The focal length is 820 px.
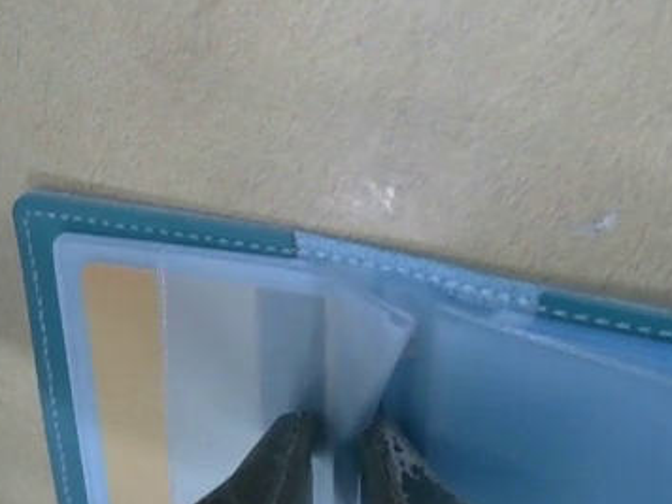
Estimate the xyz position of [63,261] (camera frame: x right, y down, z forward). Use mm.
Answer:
(-54, 2, 164)

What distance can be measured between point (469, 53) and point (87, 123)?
0.236 ft

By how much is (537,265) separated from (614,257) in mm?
12

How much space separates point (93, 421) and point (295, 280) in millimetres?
65

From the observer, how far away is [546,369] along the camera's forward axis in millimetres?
133

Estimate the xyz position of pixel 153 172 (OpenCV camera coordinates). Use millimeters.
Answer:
(-33, -14, 150)

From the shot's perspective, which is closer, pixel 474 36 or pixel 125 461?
pixel 474 36

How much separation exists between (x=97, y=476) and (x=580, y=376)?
112 millimetres

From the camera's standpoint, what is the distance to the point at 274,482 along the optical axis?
103 mm

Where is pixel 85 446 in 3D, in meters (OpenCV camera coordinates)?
(-0.056, 0.044, 0.182)

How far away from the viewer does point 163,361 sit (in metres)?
0.164

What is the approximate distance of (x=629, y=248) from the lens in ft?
0.402

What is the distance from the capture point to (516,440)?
138 mm

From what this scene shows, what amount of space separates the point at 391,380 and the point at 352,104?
4.8 centimetres

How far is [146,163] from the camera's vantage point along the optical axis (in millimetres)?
150

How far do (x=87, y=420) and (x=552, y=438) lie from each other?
0.100 metres

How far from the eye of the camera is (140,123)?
0.148 metres

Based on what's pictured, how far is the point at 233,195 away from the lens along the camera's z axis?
146mm

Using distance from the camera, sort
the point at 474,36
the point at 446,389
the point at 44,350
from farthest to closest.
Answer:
the point at 44,350, the point at 446,389, the point at 474,36

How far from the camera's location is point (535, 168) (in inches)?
4.88

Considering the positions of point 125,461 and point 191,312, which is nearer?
point 191,312

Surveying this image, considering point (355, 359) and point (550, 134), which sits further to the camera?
point (355, 359)

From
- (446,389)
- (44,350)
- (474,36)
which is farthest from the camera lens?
(44,350)
